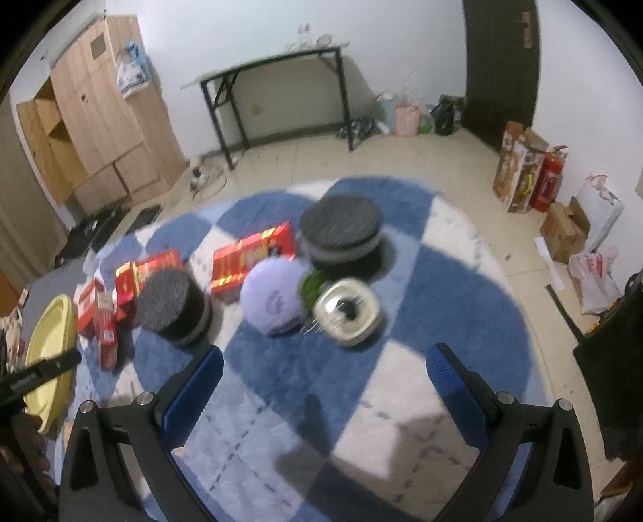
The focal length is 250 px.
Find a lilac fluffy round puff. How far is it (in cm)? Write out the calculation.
Pixel: (275, 301)
Opposite edges: (269, 334), (279, 256)
Span in the image = sqrt((279 - 269)^2 + (334 - 256)^2) = 79 px
True span ≈ 6.4 cm
Distance = focal length * true span / span in the image = 250 * 6.4 / 79 = 20.3 cm
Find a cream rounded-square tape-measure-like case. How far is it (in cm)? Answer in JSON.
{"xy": [348, 313], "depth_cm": 17.5}
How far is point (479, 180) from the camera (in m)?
1.098
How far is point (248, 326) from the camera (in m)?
0.218
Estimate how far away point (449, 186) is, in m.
1.095
